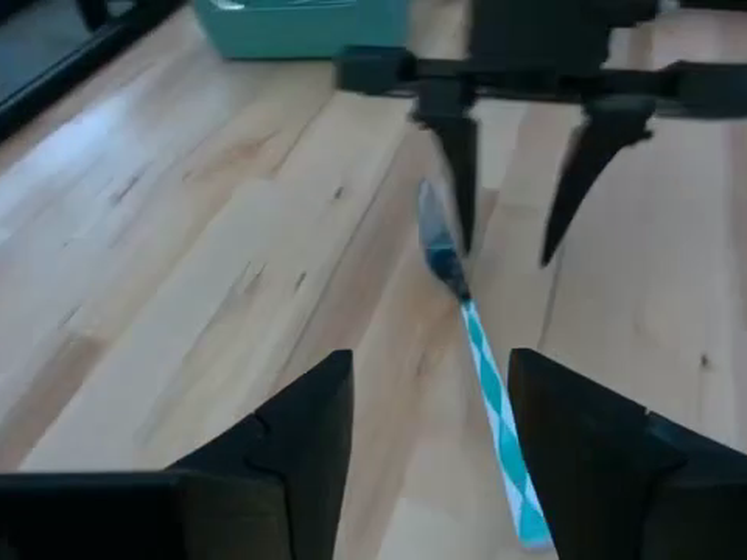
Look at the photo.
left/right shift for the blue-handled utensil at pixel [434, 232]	right: 1.8 cm
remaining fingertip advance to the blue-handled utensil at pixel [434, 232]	20.2 cm
